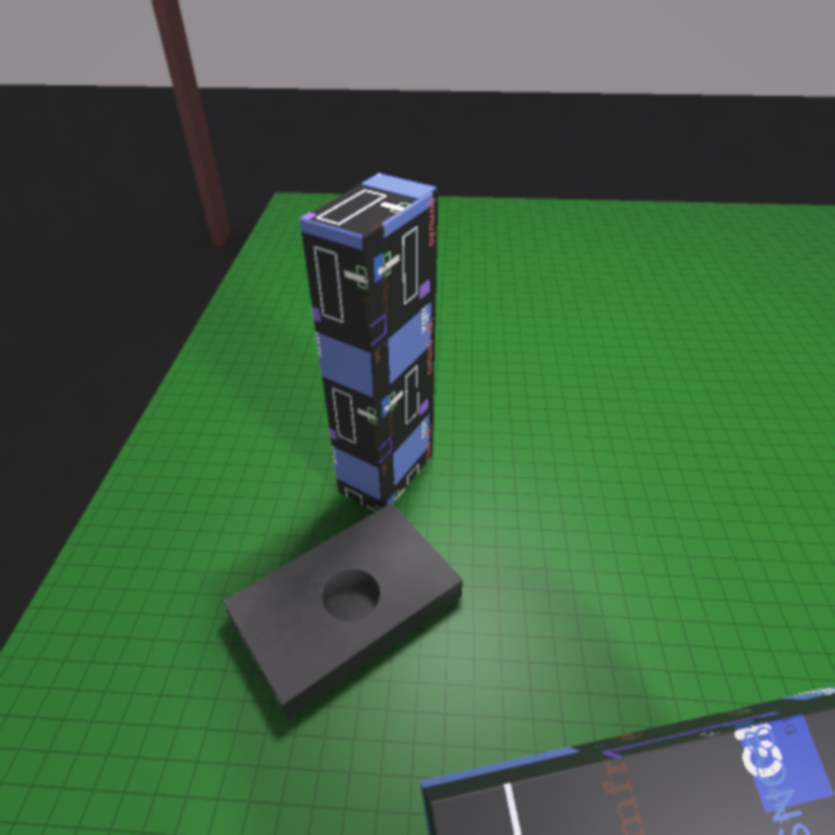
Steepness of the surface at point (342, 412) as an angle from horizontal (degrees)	90
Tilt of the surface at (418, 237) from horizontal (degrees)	90
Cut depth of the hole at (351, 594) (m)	0.015
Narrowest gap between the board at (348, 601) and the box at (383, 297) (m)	0.007
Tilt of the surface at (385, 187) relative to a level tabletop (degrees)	0
